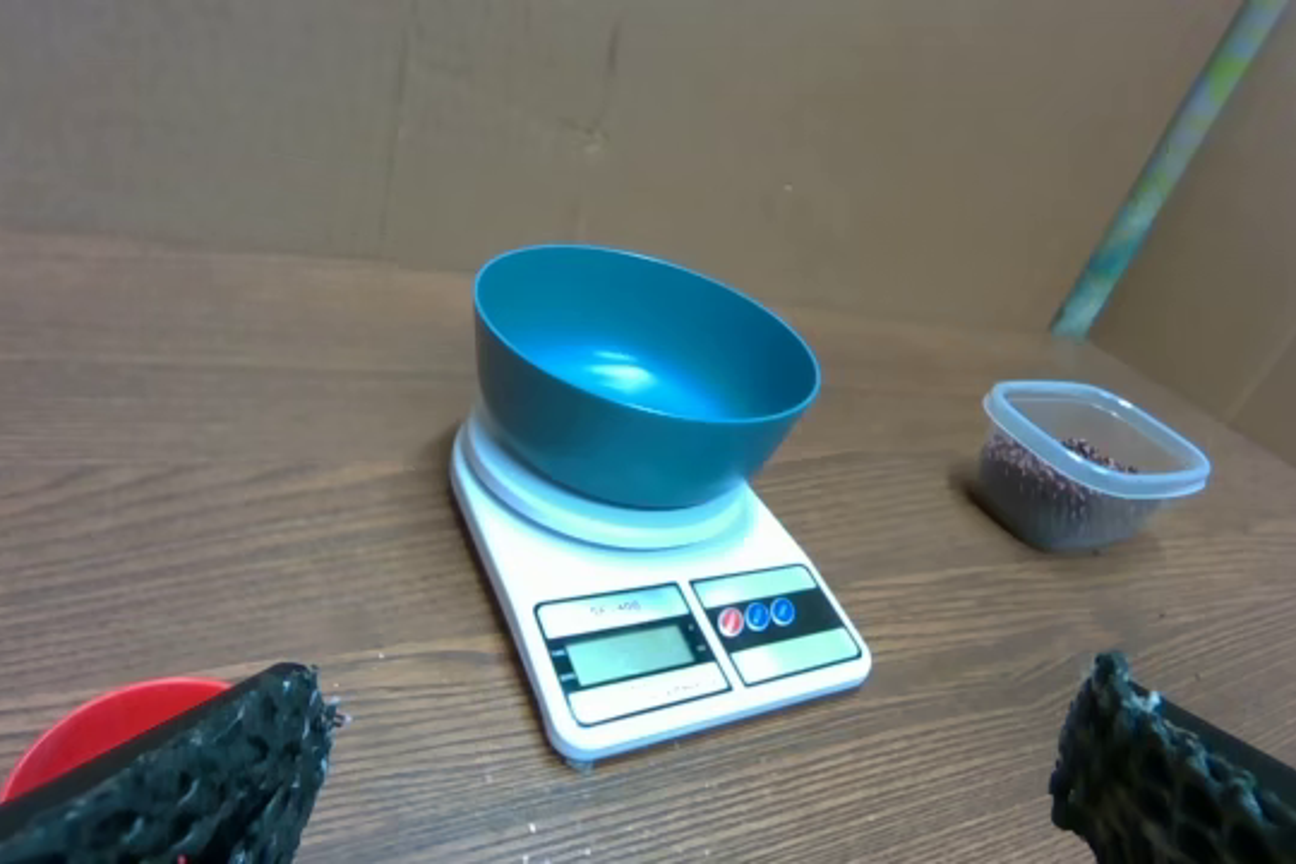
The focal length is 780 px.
Input: is the round blue bowl near (644, 373) down or up from the scale near (682, 627) in the frame
Output: up
Input: Hey, can you tell me if the round blue bowl near (644, 373) is wider than 8.1 centimetres? Write 1 for yes and 0 for no.
Output: 1
Input: With the round blue bowl near (644, 373) as the reference, is the display down or up on screen?
Output: down
